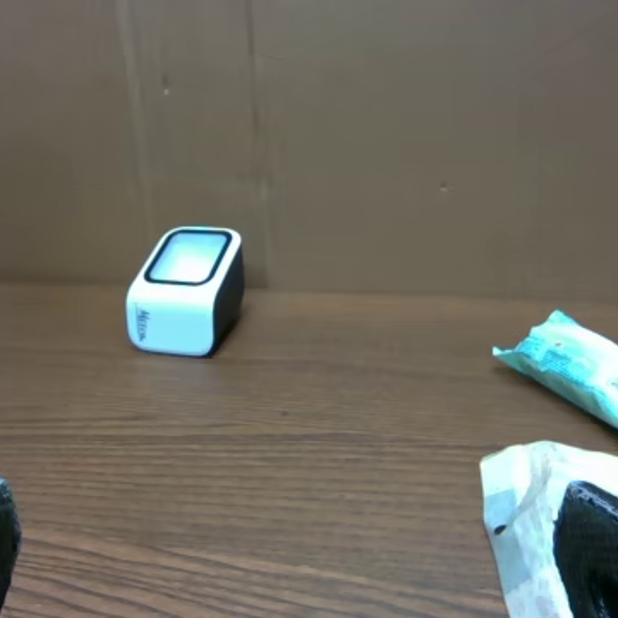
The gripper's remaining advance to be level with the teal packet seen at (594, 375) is 266 mm.
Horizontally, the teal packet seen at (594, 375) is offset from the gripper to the right.
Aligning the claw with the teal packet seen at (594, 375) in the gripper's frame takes 218 mm right and 135 mm down.
